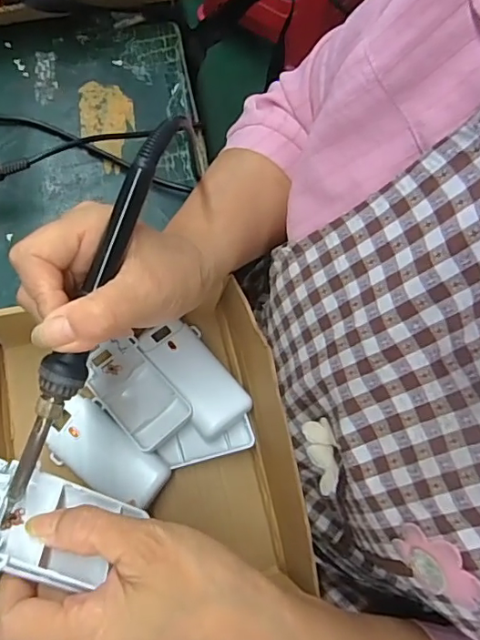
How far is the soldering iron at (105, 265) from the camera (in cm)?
24.7
